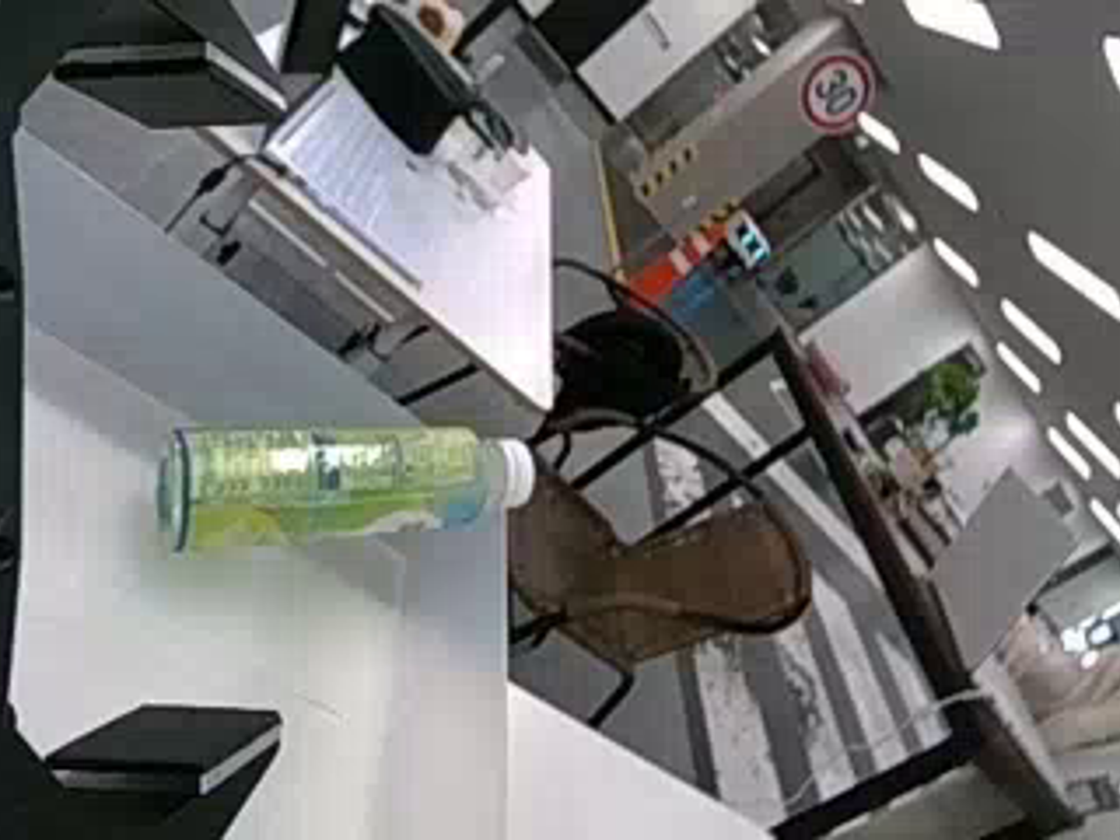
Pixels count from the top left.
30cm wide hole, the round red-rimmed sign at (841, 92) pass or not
no

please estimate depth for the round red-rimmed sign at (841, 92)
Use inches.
The camera is 175in from the round red-rimmed sign at (841, 92).

